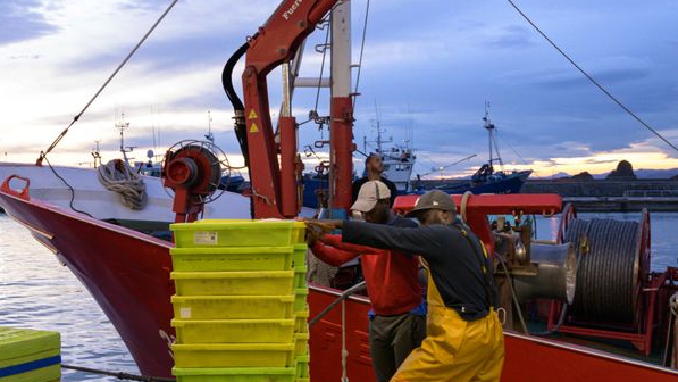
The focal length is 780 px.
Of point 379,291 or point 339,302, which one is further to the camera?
point 339,302

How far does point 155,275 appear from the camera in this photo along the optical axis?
7.81 meters

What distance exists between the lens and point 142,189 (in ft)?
42.0

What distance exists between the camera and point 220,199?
15140 mm

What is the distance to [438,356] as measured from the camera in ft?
13.3

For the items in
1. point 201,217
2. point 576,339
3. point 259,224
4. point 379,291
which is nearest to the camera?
point 259,224

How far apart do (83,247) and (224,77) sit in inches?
95.9

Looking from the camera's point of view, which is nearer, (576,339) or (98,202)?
(576,339)

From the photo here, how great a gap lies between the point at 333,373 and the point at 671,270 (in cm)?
388

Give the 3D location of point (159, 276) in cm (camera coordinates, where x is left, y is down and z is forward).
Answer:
(180, 86, 778)

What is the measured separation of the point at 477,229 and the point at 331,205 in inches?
175

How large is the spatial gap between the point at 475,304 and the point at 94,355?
13680 mm

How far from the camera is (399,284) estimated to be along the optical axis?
510cm

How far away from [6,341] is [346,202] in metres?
5.50

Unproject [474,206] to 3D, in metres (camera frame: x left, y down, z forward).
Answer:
(-1.02, 0.12, 5.92)

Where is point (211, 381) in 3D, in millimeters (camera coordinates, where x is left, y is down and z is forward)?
(643, 961, 3908)

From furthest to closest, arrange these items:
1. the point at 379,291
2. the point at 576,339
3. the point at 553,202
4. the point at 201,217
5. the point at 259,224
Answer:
the point at 201,217, the point at 576,339, the point at 553,202, the point at 379,291, the point at 259,224

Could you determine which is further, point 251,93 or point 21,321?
point 21,321

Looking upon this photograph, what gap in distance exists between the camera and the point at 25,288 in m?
26.9

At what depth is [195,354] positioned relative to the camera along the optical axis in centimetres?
394

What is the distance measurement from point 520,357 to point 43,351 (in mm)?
3684

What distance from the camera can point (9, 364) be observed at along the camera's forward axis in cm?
554

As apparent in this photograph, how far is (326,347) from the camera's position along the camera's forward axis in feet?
23.5
